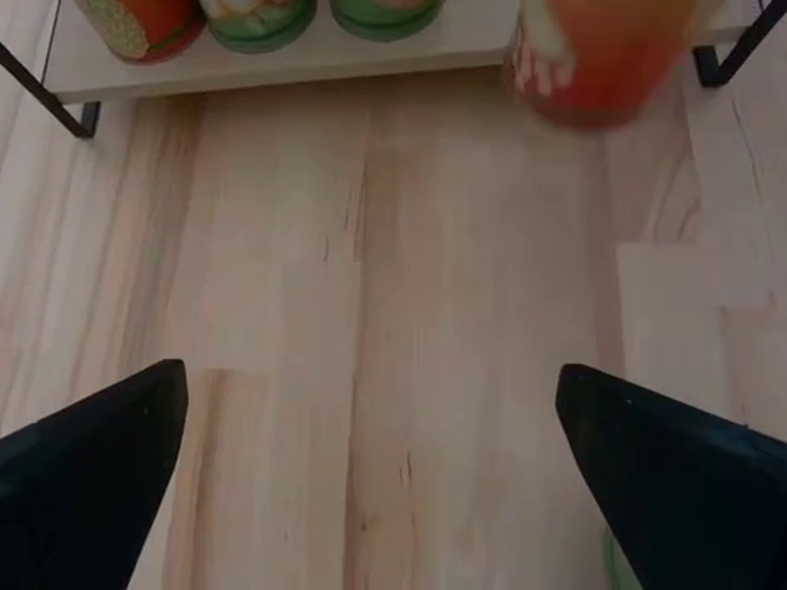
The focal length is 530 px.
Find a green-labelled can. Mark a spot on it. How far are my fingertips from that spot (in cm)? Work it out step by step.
Where the fingertips would meet: pixel (386, 393), depth ≈ 11.0 cm
Green-labelled can: pixel (254, 25), depth ≈ 29.6 cm
Forward = object depth − fingertip depth = 29.6 − 11.0 = 18.6 cm
Right of the fingertips ≈ -5.6 cm
Down from the fingertips ≈ -17.4 cm
Straight-line distance = √(forward² + right² + down²) = √(18.6² + (-5.6)² + (-17.4)²) = 26.1 cm
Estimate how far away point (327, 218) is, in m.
0.318
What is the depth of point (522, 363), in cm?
27.6
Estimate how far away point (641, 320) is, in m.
0.274
